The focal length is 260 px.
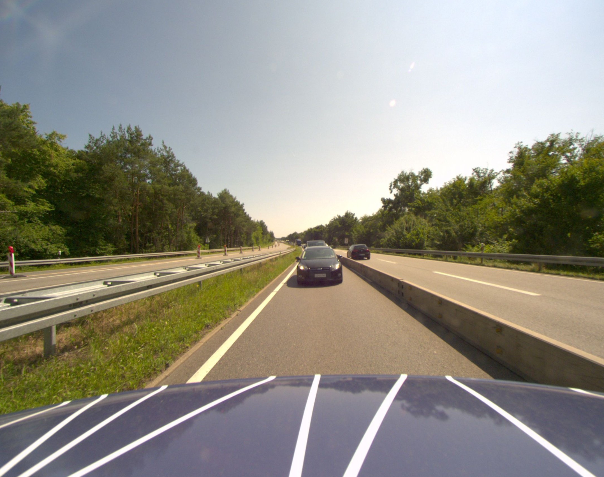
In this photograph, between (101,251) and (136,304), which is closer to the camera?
(136,304)

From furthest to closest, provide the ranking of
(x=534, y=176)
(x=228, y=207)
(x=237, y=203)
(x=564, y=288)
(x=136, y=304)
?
(x=237, y=203) → (x=228, y=207) → (x=534, y=176) → (x=564, y=288) → (x=136, y=304)

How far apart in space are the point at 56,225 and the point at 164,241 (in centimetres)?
1404

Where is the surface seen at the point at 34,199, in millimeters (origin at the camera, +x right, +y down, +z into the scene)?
(-25697, -3709, 26654)

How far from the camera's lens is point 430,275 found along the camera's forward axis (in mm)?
11890

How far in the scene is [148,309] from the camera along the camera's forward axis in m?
5.06

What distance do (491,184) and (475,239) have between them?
1422cm

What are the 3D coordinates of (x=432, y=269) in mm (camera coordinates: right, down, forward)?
(7521, 1817, 14116)

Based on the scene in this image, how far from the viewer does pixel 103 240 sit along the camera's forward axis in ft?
102

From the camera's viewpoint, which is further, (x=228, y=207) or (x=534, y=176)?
(x=228, y=207)

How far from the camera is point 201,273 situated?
7041 millimetres

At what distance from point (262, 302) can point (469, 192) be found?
1553 inches

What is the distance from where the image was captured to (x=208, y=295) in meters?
6.53

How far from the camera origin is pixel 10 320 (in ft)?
10.2

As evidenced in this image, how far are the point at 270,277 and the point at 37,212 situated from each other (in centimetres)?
2599

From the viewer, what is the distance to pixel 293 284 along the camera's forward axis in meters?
10.8

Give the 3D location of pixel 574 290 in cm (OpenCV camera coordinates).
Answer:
(847, 162, 730)

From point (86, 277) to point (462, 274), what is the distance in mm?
18313

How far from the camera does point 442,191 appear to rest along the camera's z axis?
38.8 meters

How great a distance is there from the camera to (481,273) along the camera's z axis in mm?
11903

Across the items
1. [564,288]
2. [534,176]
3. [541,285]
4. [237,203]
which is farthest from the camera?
[237,203]

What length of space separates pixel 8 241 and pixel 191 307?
2653 centimetres

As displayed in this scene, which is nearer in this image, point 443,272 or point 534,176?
point 443,272
